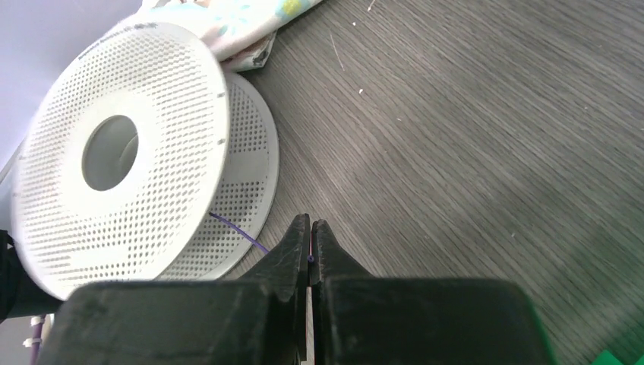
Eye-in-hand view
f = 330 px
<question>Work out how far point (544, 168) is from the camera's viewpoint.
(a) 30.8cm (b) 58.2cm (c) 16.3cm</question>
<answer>c</answer>
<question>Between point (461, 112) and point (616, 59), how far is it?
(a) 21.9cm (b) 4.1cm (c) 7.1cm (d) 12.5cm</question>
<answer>c</answer>
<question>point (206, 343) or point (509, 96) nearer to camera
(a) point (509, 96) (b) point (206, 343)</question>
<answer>b</answer>
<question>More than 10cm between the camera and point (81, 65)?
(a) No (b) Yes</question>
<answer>b</answer>
